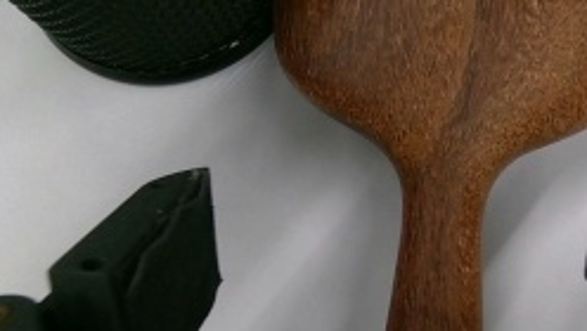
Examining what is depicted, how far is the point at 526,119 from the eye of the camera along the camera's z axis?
0.10 meters

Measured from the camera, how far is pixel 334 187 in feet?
0.45

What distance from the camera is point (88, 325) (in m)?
0.07

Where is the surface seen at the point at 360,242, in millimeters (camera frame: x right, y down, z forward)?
(18, 20, 133)

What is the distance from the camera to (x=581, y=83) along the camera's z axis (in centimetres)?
9.9

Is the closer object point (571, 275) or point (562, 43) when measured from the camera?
point (562, 43)

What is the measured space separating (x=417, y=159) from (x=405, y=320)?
3.3cm

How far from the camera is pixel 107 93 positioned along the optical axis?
158 millimetres

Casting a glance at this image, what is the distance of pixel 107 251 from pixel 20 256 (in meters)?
0.09

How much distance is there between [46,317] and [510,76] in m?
0.09

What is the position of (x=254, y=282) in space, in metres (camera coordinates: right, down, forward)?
(-0.010, 0.031, 0.135)

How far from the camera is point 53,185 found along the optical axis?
15.2 cm

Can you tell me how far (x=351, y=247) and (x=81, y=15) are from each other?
0.275 ft

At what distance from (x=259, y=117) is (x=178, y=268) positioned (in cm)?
7.1

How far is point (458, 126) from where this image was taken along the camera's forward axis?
10.2 cm

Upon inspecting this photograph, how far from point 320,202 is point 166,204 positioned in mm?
57

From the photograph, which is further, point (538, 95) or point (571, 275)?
point (571, 275)

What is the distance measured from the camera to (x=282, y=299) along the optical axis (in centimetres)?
13.2

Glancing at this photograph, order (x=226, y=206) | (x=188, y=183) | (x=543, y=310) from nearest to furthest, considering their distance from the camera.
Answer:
(x=188, y=183) < (x=543, y=310) < (x=226, y=206)

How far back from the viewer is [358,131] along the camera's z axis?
11.2 cm

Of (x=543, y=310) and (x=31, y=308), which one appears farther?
(x=543, y=310)

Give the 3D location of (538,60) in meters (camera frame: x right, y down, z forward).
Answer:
(0.049, -0.021, 0.099)

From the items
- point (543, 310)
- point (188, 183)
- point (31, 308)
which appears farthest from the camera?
point (543, 310)
